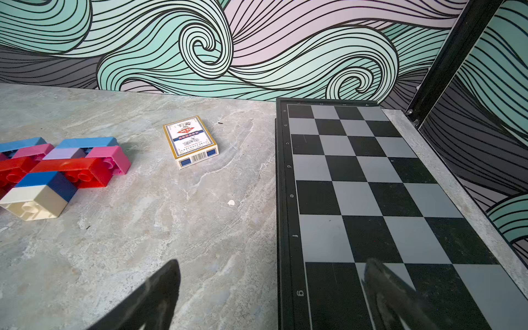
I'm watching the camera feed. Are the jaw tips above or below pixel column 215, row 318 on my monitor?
above
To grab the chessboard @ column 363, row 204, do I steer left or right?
right
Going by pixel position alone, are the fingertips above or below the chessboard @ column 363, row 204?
below
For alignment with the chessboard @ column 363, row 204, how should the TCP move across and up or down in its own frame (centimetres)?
right 9 cm and down 3 cm
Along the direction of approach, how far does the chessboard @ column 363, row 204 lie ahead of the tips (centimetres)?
9 cm
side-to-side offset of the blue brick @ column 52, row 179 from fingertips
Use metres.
left 0.24 m
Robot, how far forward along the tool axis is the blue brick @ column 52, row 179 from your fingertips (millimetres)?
106 mm
